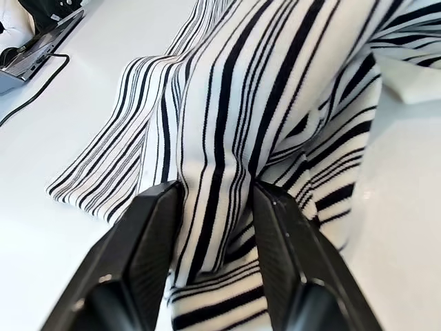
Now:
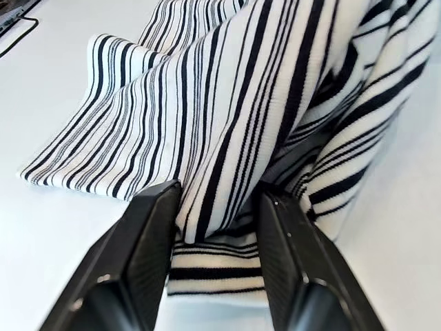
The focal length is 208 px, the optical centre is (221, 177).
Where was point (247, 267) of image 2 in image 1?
moved
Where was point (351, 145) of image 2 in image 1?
moved
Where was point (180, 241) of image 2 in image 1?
moved
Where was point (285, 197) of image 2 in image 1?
on the gripper
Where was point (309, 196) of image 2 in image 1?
moved
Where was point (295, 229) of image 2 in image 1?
on the gripper
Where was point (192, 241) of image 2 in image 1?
moved
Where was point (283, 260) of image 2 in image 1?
on the gripper
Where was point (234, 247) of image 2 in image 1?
moved
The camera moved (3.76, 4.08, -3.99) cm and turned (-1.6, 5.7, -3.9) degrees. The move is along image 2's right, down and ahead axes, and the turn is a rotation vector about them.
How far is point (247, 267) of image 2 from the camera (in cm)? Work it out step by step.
Same point in image 1: it moved, so can't triangulate
Estimated depth ≈ 8.4 cm
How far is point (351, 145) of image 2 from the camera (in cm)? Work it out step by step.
Same point in image 1: it moved, so can't triangulate
Estimated depth ≈ 8.0 cm
